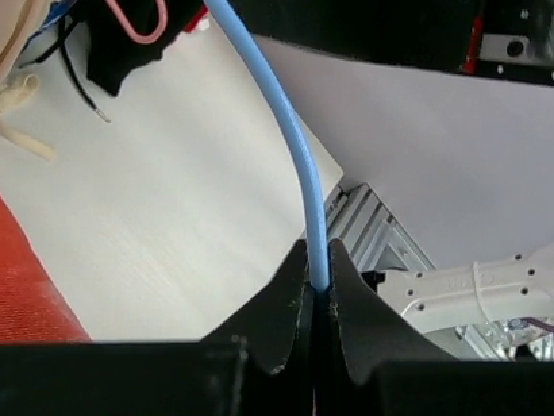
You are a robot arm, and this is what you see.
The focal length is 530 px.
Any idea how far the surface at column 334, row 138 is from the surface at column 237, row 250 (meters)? 0.298 metres
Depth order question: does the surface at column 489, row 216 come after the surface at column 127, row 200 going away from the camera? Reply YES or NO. YES
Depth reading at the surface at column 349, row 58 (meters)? 0.201 metres
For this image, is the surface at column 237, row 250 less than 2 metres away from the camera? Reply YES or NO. YES
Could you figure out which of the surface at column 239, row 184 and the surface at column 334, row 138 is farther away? The surface at column 334, row 138
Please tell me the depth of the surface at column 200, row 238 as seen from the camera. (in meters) 0.638 metres
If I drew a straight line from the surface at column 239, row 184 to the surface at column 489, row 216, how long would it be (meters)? 0.410 metres
